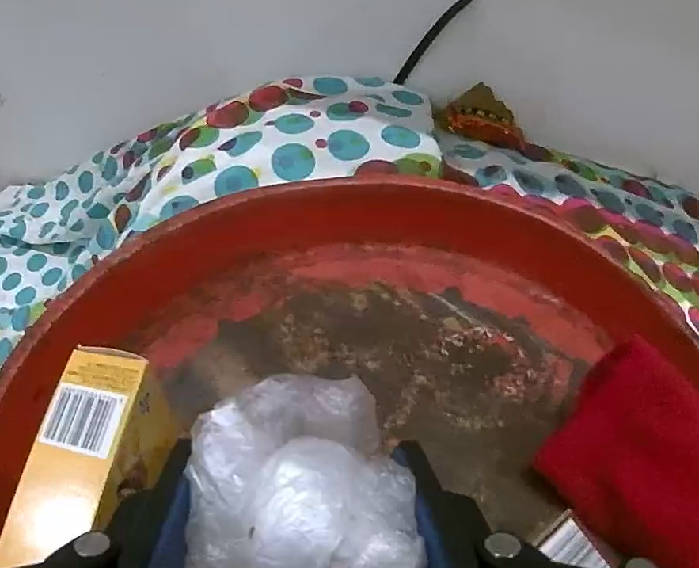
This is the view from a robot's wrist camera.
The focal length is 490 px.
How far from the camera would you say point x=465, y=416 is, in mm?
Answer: 197
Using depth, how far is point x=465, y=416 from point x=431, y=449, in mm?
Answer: 22
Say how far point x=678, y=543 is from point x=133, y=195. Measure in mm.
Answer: 376
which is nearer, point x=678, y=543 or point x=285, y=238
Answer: point x=678, y=543
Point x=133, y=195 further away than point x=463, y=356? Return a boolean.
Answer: True
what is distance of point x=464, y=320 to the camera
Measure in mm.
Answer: 231
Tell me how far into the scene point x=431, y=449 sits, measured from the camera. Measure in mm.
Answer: 187
